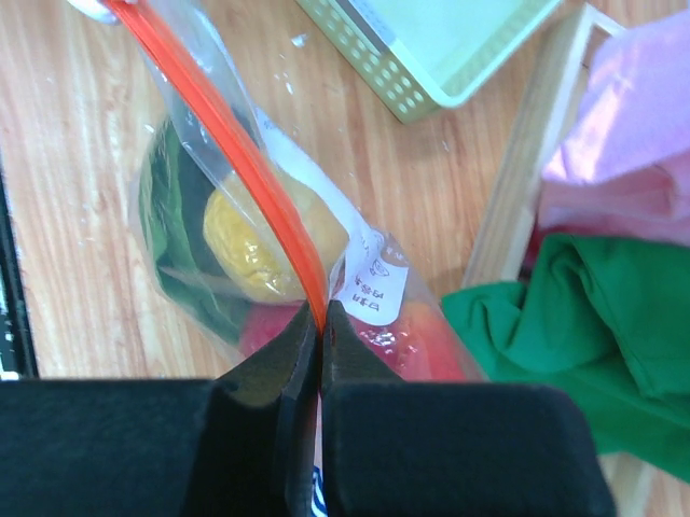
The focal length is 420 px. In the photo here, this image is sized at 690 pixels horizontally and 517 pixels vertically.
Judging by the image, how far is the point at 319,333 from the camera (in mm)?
113

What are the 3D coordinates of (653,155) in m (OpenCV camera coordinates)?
(0.113, -0.036, 0.150)

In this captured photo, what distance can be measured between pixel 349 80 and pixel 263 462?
0.360 metres

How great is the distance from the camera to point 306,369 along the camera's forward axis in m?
0.086

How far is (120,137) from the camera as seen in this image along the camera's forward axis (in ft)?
1.021

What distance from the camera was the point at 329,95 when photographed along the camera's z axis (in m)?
0.360

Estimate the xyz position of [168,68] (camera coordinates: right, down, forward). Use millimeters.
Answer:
(-42, -45, 101)

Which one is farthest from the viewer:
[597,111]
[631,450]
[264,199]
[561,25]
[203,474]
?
[561,25]

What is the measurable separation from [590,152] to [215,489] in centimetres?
19.0

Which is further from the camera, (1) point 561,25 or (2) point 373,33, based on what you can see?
(1) point 561,25

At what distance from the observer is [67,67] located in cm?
30.1

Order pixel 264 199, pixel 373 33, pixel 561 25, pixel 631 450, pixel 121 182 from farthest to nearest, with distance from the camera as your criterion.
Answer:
pixel 561 25
pixel 631 450
pixel 121 182
pixel 373 33
pixel 264 199

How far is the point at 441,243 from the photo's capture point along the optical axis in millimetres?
392

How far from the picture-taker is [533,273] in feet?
1.166

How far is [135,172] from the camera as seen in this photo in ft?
1.028

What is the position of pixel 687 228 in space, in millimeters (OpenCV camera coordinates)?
(214, -17, 257)

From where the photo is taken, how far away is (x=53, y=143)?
0.977 feet

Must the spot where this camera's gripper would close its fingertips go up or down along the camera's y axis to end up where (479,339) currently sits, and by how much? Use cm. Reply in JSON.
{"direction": "down", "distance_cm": 4.8}

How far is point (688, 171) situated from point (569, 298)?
0.165 m

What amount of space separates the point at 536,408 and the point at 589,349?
14.68 inches

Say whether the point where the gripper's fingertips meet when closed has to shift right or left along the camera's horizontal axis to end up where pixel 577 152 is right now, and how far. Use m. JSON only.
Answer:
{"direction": "right", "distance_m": 0.106}

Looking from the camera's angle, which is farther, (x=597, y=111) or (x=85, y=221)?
(x=85, y=221)

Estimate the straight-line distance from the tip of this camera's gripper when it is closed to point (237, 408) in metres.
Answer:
0.108

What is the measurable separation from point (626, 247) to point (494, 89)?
205mm

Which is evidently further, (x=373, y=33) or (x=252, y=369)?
(x=373, y=33)

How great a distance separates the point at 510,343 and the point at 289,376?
28.9 cm

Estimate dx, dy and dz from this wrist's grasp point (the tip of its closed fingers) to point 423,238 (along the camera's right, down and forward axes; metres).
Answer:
(0.081, -0.035, 0.238)
